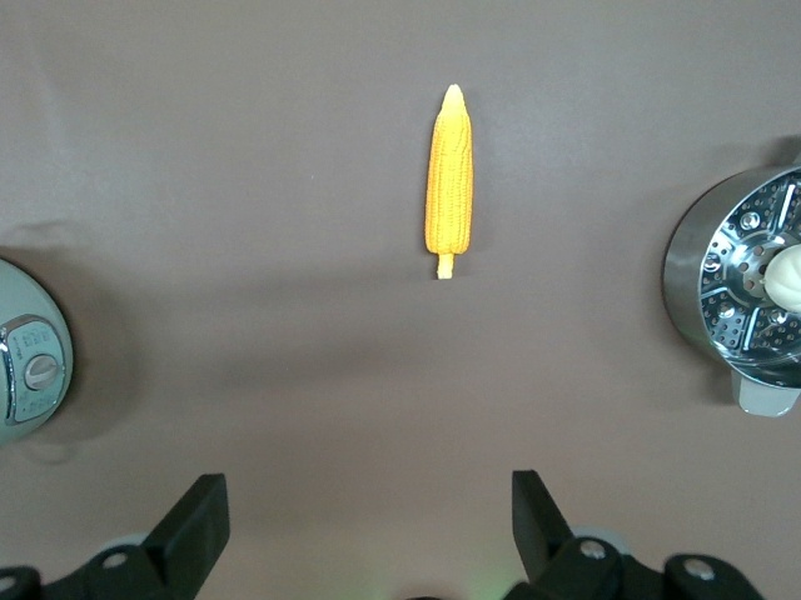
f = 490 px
What does the corn at column 448, row 196 measure across? [inches] Round it. Use a full sentence.
=> The corn at column 448, row 196 measures 2 inches across.
The corn at column 448, row 196: how long? [inches] Round it. Use a full sentence.
=> End to end, the corn at column 448, row 196 spans about 8 inches.
